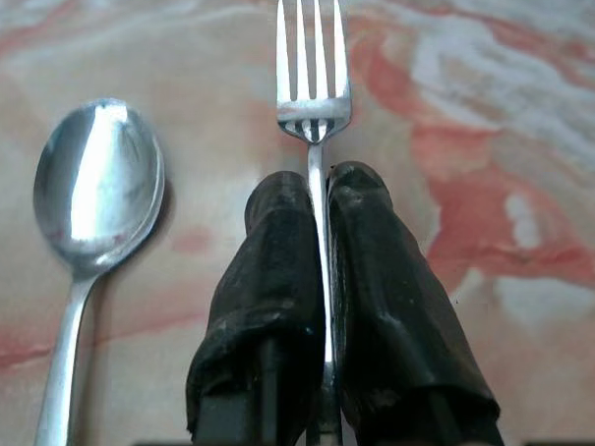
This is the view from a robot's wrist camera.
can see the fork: true
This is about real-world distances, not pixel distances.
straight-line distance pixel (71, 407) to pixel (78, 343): 0.6 inches
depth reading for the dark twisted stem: not visible
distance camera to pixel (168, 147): 5.9 inches
